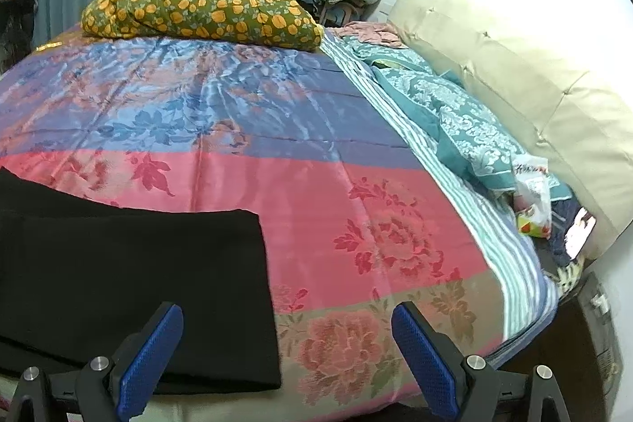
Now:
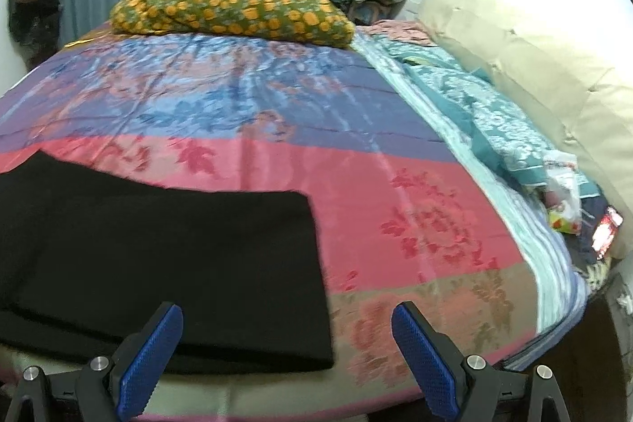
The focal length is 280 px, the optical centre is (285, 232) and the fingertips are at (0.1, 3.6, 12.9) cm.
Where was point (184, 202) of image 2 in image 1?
[136, 223]
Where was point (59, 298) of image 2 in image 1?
[27, 322]
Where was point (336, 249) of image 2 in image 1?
[286, 267]
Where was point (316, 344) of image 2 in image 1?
[264, 366]
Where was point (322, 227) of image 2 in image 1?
[272, 245]
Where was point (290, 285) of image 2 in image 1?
[236, 307]
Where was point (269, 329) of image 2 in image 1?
[216, 351]
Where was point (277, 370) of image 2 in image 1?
[226, 391]
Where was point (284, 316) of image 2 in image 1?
[230, 338]
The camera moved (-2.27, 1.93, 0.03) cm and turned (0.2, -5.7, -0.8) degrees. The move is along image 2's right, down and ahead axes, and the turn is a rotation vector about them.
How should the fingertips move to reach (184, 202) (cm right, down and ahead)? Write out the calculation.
In image 1: (136, 223)
Lens distortion: large, but it mostly cancels out here
With the camera's turn undone = (136, 223) rotated by (-0.2, 5.7, 0.8) degrees = (170, 223)
Shift in y = 223 - 202 = 21 px
Pixels from centre = 223 - 232 = -9 px
Depth = (focal length * move down - pixels from centre * move ahead) / shift = (280 * 1.93 - (-9) * 0.03) / 21 = (540.4 - (-0.27)) / 21 = 540.67 / 21 = 25.7 cm
Right of the camera: about -9.8 cm
Down from the camera: about -2.9 cm
Offset = (right, down, depth) - fingertips = (-9.8, -2.9, 25.7) - (0.1, 3.6, 12.9) = (-9.9, -6.5, 12.8) cm
Between the fingers? no
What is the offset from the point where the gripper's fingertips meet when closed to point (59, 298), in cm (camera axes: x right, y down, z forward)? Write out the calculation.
In image 1: (27, 322)
Lens distortion: too large to triangulate
Estimated depth: about 17.7 cm
Right of the camera: about -19.5 cm
Down from the camera: about 5.6 cm
Offset = (right, down, depth) - fingertips = (-19.5, 5.6, 17.7) - (0.1, 3.6, 12.9) = (-19.6, 2.0, 4.8) cm
Between the fingers? no
